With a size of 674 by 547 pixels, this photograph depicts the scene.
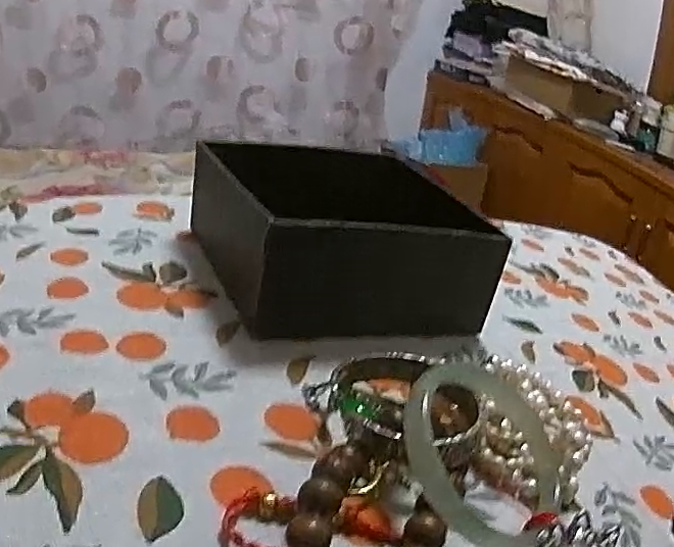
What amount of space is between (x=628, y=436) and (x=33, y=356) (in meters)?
0.277

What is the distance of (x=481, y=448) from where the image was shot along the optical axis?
0.748 ft

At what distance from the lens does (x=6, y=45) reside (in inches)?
69.99

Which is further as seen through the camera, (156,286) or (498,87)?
(498,87)

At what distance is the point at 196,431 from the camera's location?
21.2cm

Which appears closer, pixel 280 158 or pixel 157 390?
pixel 157 390

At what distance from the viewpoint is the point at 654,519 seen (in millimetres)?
230

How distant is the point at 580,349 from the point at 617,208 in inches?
56.54

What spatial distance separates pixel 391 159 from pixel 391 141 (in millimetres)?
1923

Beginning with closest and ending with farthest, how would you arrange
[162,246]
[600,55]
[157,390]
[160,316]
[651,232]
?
[157,390] < [160,316] < [162,246] < [651,232] < [600,55]

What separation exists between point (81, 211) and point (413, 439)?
0.274 m

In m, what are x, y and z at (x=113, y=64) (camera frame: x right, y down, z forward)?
(-0.695, -0.739, 1.961)

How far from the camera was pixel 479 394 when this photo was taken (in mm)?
232

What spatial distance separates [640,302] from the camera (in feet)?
1.511

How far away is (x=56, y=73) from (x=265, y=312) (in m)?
1.968

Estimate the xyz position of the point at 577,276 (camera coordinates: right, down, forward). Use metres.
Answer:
(0.187, -0.007, 0.464)

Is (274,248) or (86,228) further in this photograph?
(86,228)

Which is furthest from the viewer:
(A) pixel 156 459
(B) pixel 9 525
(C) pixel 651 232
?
(C) pixel 651 232

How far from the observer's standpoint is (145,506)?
0.574ft

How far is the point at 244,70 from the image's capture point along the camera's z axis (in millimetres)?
2144

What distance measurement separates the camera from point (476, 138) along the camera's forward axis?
6.911 feet

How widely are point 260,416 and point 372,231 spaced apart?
9.3cm

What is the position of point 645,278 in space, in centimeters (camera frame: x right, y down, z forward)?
(28.1, -1.3, 52.3)
